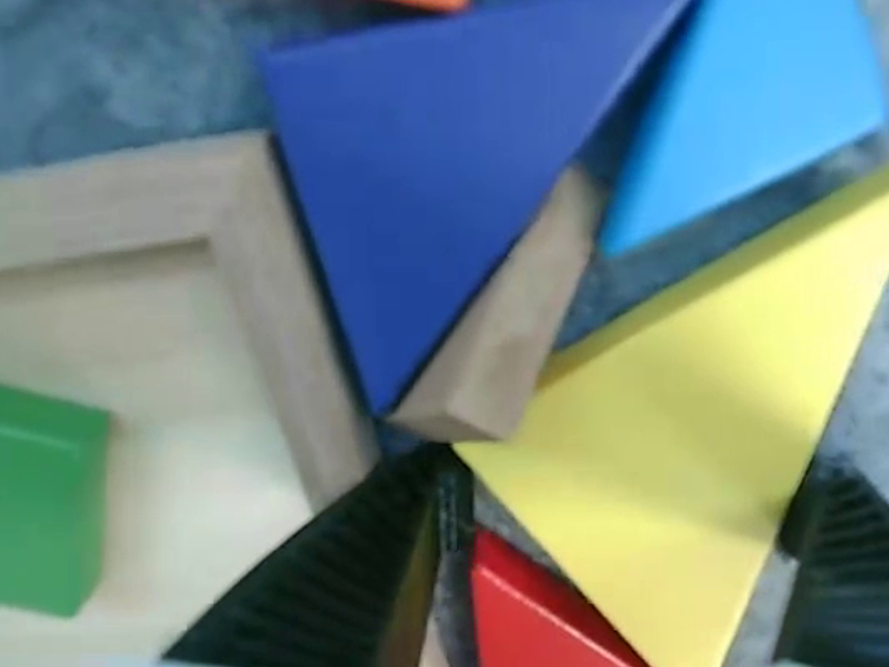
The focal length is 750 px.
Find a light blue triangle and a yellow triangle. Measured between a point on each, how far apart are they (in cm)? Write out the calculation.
Light blue triangle: pixel (771, 84), depth ≈ 7.9 cm
Yellow triangle: pixel (657, 459), depth ≈ 10.4 cm
Gap in the image plane ≈ 4.5 cm
Depth gap = 10.4 - 7.9 = 2.5 cm
Total distance = sqrt(gap in the image plane^2 + depth gap^2) = sqrt(4.5^2 + 2.5^2) = 5.1 cm
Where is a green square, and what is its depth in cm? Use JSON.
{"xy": [37, 444], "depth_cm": 10.0}
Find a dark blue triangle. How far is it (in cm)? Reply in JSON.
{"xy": [431, 134], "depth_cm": 8.0}
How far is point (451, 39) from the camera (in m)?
0.076
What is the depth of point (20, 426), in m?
0.100
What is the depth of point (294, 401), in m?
0.100
